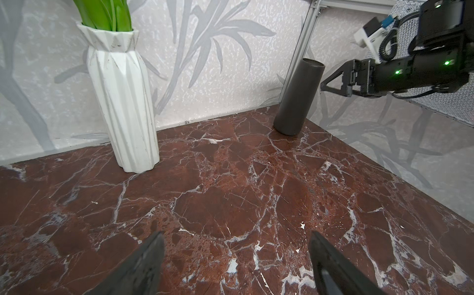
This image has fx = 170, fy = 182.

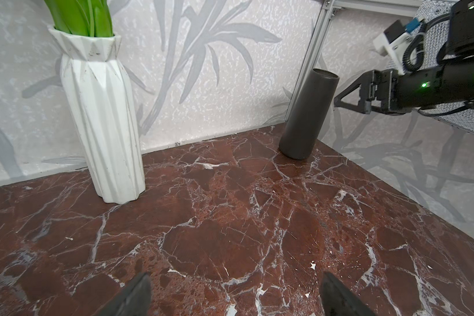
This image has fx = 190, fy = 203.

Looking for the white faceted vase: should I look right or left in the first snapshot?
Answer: left
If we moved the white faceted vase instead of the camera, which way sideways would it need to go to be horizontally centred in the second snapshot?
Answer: right
